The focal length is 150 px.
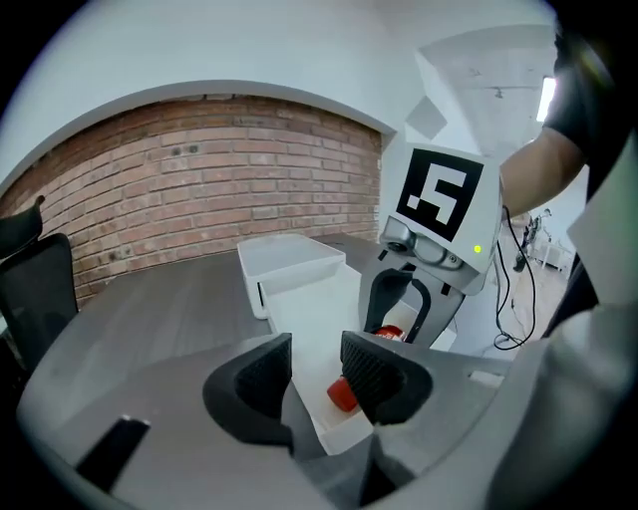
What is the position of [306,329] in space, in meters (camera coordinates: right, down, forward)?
(-0.018, 0.117, 0.226)

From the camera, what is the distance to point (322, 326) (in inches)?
9.09

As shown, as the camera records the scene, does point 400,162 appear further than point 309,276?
Yes

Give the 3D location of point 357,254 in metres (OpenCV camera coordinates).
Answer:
(0.154, -0.006, 0.575)

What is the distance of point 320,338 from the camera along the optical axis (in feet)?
0.691

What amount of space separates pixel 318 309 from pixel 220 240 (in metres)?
0.568

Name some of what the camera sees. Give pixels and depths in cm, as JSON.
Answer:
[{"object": "box", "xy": [309, 310], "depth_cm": 26.3}]

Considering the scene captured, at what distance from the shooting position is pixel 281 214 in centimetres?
70.5

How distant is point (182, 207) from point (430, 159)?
0.753 m

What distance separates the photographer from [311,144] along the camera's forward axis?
0.663 meters

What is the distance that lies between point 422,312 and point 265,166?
73.8 cm

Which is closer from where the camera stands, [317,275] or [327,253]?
[317,275]

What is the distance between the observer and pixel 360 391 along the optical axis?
0.233 feet

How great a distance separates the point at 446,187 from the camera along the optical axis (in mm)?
71

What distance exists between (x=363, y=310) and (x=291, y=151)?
749 mm

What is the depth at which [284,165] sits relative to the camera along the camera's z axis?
2.092 ft

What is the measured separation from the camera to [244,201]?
0.601 metres

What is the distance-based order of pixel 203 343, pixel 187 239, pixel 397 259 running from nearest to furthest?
pixel 397 259 < pixel 203 343 < pixel 187 239
